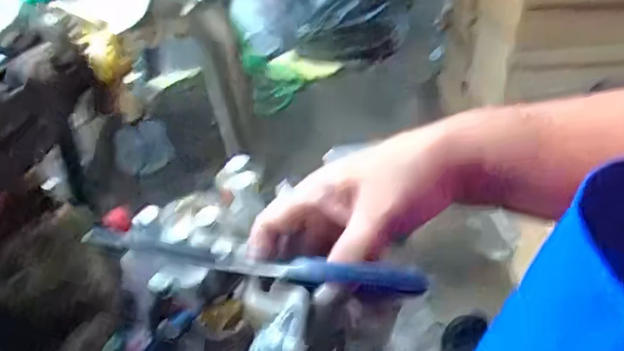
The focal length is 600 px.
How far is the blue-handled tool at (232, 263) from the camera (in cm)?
32.1
